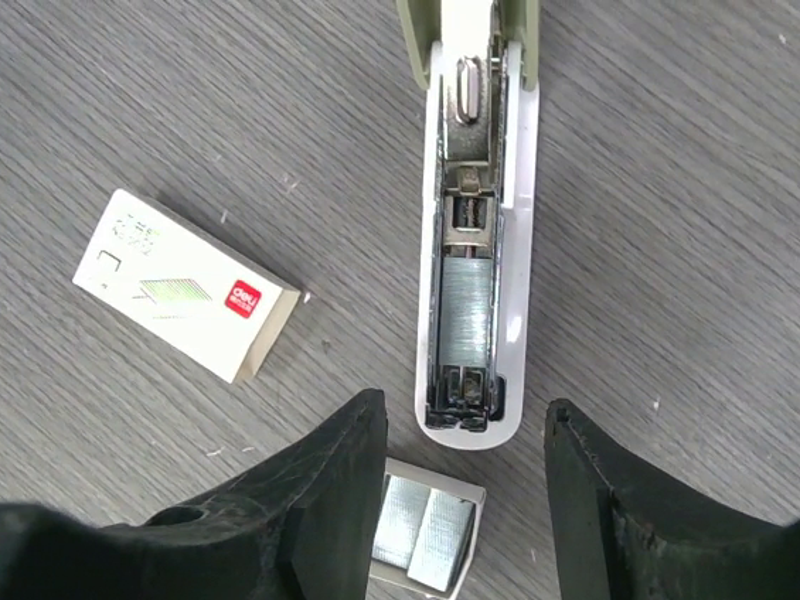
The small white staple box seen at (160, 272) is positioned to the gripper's left.
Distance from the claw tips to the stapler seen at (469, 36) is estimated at 8.3 centimetres.
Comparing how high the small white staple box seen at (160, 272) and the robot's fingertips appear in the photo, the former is higher.
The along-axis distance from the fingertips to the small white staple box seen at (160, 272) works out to 3.8 centimetres.
